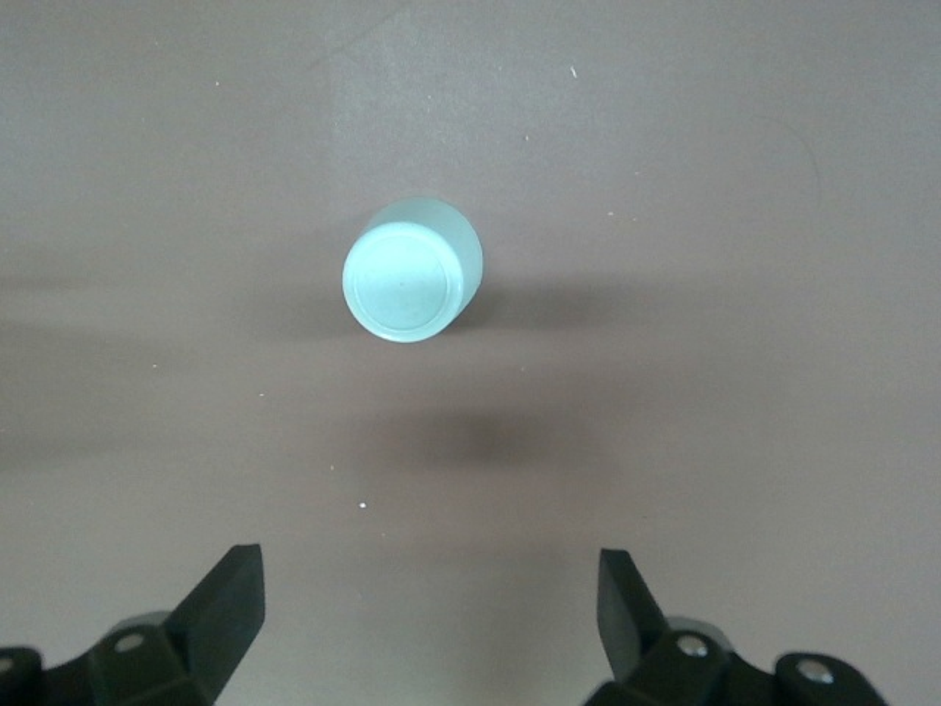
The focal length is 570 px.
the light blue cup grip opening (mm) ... 57
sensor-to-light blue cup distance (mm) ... 261
